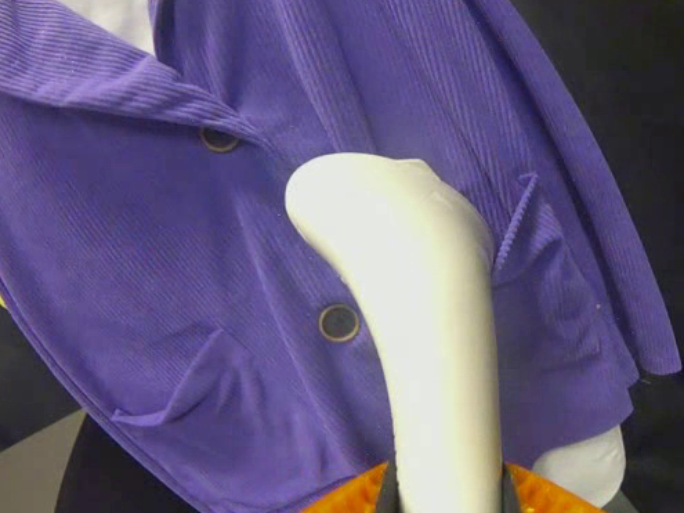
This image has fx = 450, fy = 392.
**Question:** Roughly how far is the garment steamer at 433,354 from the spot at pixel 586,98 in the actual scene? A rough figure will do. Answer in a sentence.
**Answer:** The Euclidean distance from the garment steamer at 433,354 to the spot at pixel 586,98 measures 0.71 m.

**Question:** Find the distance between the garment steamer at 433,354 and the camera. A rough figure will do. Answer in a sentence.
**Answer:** The depth at the garment steamer at 433,354 is 0.12 m.

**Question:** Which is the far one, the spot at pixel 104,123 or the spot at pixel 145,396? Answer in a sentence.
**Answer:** Out of the spot at pixel 104,123 and the spot at pixel 145,396, the one further from the camera is the spot at pixel 145,396.

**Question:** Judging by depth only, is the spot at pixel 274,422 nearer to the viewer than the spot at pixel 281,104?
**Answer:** no

